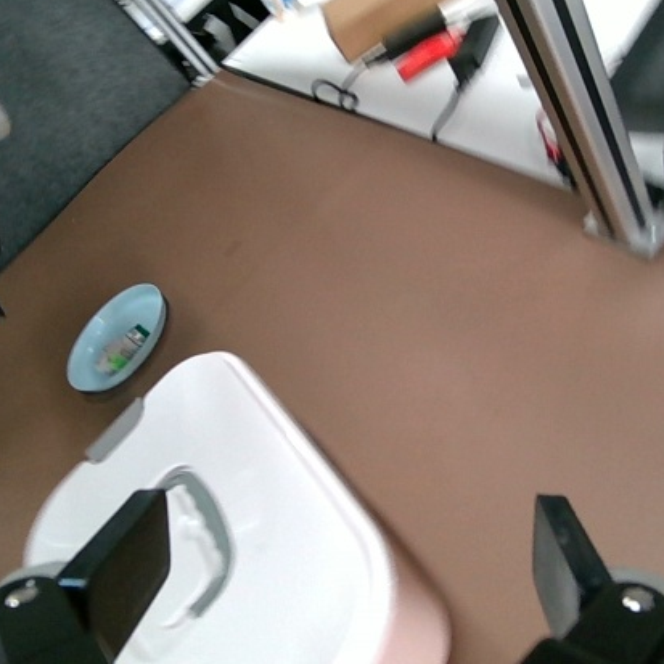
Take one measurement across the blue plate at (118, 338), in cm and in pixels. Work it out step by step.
Real size ~ 18.6 cm
Opposite edges: (71, 387), (162, 296)
Size in pixels = sqrt((162 - 71)**2 + (387 - 296)**2) = 129 px
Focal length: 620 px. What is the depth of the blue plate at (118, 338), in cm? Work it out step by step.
Distance = focal length * real size / size in pixels = 620 * 18.6 / 129 = 89.4 cm
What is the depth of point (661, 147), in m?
0.637
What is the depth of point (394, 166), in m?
0.858
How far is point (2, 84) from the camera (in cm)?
130.2
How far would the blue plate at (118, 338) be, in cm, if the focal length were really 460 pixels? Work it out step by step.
Distance = focal length * real size / size in pixels = 460 * 18.6 / 129 = 66.3 cm
